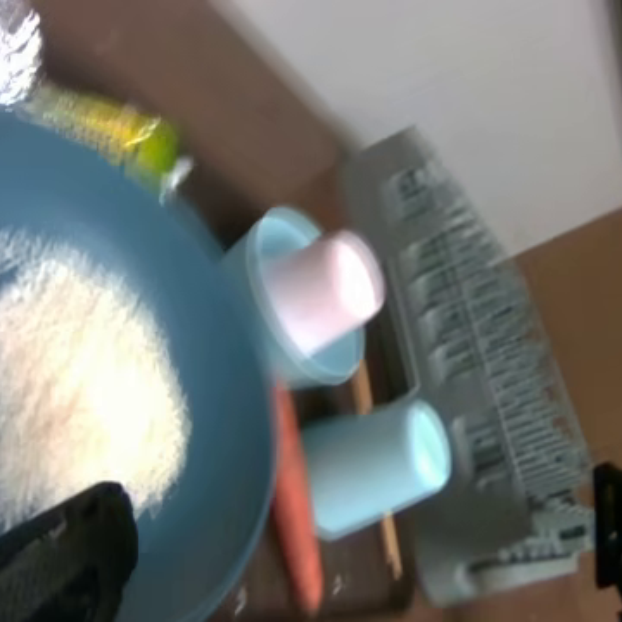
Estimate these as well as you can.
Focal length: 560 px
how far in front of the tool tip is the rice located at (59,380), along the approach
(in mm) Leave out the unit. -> 124
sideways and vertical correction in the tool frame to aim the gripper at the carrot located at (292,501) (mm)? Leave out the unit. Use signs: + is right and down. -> -54, 159
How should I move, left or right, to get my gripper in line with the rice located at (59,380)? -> left
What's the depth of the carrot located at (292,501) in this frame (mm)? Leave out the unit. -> 311
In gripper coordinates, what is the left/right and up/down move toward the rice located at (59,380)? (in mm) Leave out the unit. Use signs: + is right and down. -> -137, 55
